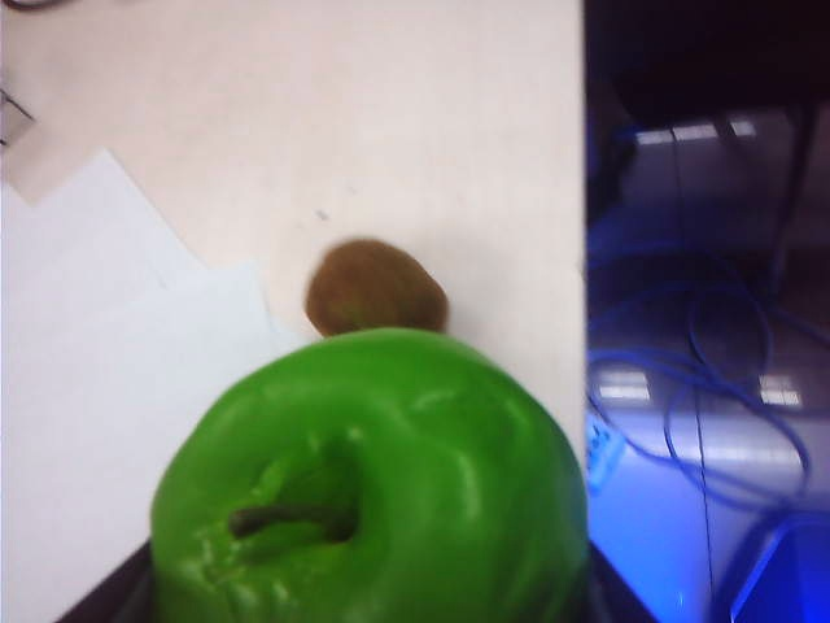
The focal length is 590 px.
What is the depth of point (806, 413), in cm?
90.6
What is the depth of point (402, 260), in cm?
26.7
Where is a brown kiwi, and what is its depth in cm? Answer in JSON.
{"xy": [376, 288], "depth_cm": 26.0}
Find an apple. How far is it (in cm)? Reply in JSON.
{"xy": [376, 480], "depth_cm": 8.6}
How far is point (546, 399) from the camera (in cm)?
27.1
